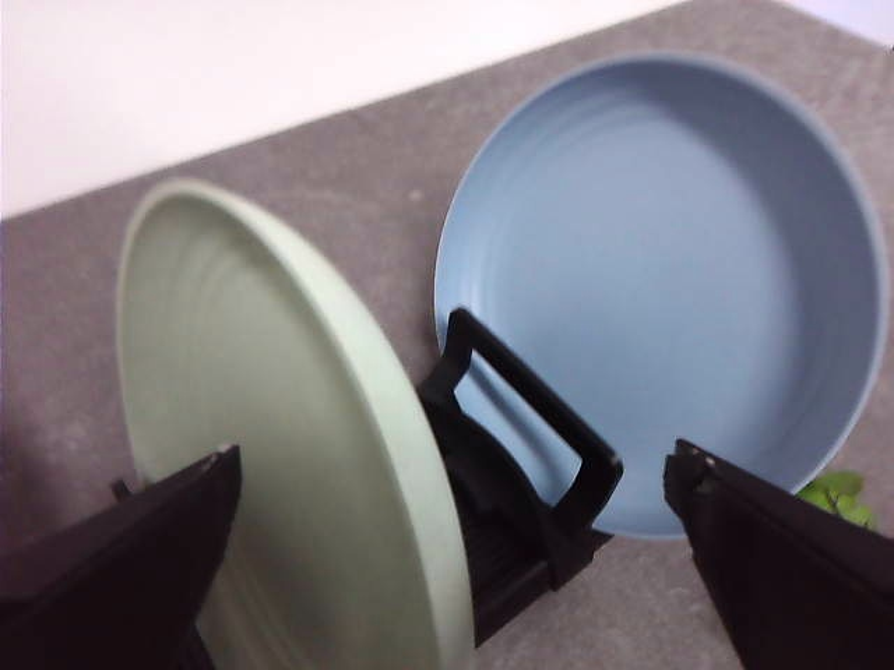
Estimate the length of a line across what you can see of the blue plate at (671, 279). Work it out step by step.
True size ≈ 19.3 cm
Edges: (518, 108), (826, 463)
Size in the image = sqrt((826 - 518)^2 + (463 - 108)^2) = 470 px
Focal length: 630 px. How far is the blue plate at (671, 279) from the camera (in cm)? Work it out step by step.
Depth = focal length * true size / size in the image = 630 * 19.3 / 470 = 25.9 cm
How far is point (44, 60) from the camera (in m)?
0.394
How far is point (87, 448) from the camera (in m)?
0.350
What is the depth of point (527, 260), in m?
0.313
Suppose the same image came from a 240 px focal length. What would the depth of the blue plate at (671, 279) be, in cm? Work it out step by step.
Depth = focal length * true size / size in the image = 240 * 19.3 / 470 = 9.9 cm
